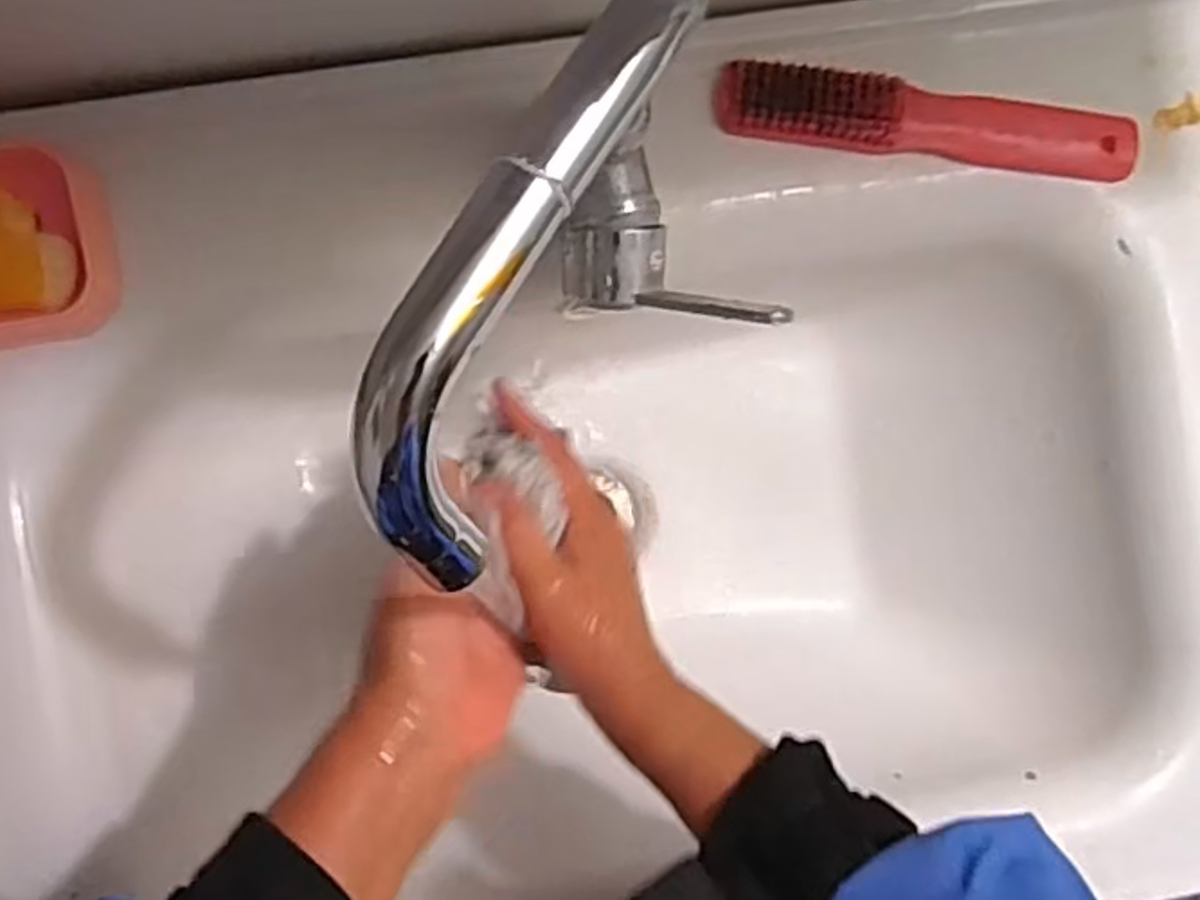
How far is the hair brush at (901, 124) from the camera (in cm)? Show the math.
Edge pixels: (712, 94), (1141, 150)
Physical span across the view ≈ 21.2 cm
Span in pixels = √((1141 - 712)² + (150 - 94)²) = 433 px
Focal length ≈ 1020 px
Distance = focal length · physical span / span in pixels = 1020 · 21.2 / 433 = 49.9 cm
